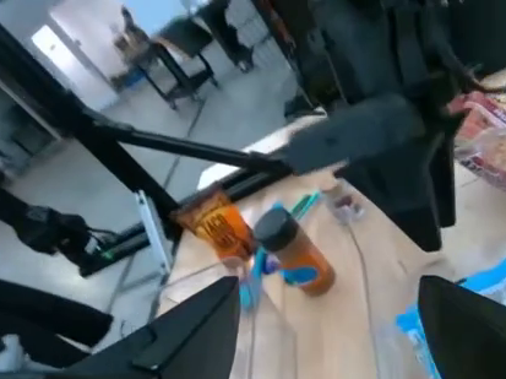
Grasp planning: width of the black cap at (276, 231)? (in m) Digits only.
0.042
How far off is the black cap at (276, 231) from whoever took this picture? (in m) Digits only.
0.394
